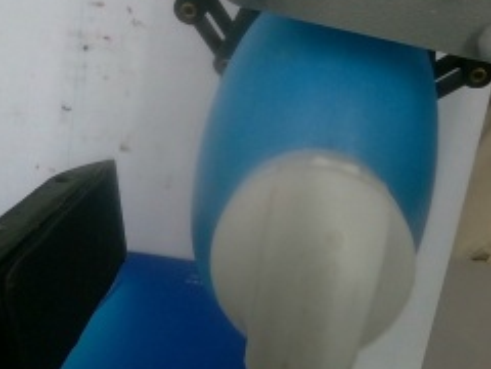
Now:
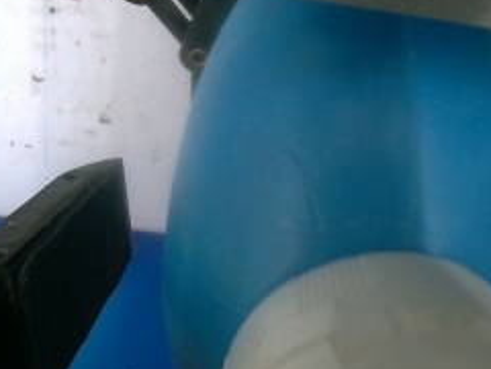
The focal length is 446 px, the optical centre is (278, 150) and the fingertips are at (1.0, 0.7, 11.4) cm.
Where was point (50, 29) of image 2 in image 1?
[82, 64]
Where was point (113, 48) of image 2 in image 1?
[137, 82]
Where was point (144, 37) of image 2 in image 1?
[166, 75]
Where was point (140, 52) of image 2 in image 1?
[161, 87]
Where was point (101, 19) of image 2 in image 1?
[129, 57]
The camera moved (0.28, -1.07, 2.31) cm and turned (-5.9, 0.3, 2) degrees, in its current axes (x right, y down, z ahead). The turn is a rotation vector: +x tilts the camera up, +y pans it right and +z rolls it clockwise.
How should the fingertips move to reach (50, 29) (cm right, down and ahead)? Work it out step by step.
Match in image 1: (82, 64)
Lens distortion: small, but there's too little parallax to triangulate reliably
Depth ≈ 28.8 cm
Right of the camera ≈ -14.9 cm
Down from the camera ≈ -7.9 cm
Offset = (right, down, depth) - fingertips = (-14.9, -7.9, 28.8) - (1.0, 0.7, 11.4) = (-15.9, -8.6, 17.4) cm
Between the fingers? no
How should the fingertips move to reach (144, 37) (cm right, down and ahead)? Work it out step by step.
Match in image 1: (166, 75)
Lens distortion: small
With the camera's turn undone = (166, 75) rotated by (5.9, -0.3, -2) degrees = (158, 31)
Parallax in x = 158 - 144 = 14 px
Pixels from centre = 158 - 278 = -120 px
Depth = (focal length · move right - pixels from centre · move ahead) / parallax = (446 · 0.28 - (-120) · 2.31) / 14 = (124.88 - (-277.2)) / 14 = 402.08 / 14 = 28.7 cm
Right of the camera = (x - centre x) · depth / focal length = (144 - 278) · 28.7 / 446 = -8.6 cm
Down from the camera = (y - centre y) · depth / focal length = (37 - 150) · 28.7 / 446 = -7.3 cm
Offset = (right, down, depth) - fingertips = (-8.6, -7.3, 28.7) - (1.0, 0.7, 11.4) = (-9.6, -8.0, 17.3) cm
Between the fingers? no
